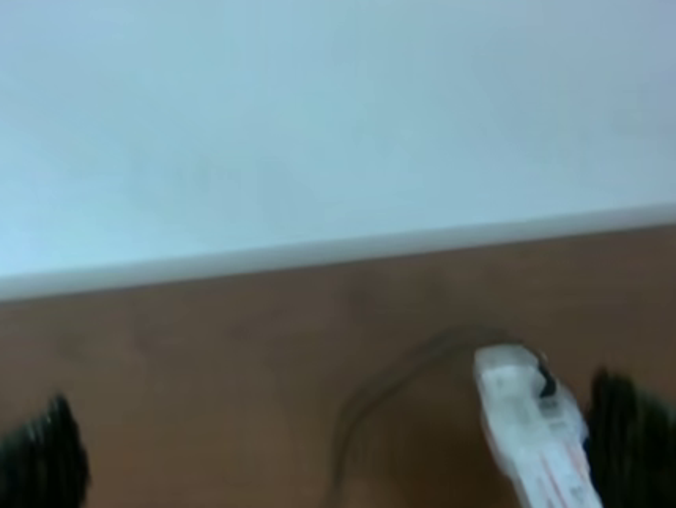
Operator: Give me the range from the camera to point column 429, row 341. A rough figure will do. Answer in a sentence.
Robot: Point column 429, row 341 lies at roughly 0.53 metres from the camera.
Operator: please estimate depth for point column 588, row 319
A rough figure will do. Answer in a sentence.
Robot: From the lens, point column 588, row 319 is about 0.54 metres away.
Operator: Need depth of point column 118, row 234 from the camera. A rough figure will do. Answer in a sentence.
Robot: Along the camera's viewing axis, point column 118, row 234 is 0.61 metres out.
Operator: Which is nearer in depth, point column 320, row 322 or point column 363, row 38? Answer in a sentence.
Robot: Of point column 320, row 322 and point column 363, row 38, the lower depth value goes to point column 363, row 38.
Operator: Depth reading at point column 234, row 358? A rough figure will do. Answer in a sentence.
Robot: The photo places point column 234, row 358 at a depth of 0.54 metres.
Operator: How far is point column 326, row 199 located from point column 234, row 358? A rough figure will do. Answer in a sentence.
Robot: distance from point column 326, row 199 to point column 234, row 358 is roughly 0.21 metres
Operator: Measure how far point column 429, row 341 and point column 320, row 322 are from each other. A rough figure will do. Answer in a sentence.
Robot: Going straight from point column 429, row 341 to point column 320, row 322 covers 0.12 metres.
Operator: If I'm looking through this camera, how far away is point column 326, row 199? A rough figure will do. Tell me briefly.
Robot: Point column 326, row 199 is at a depth of 0.60 metres.
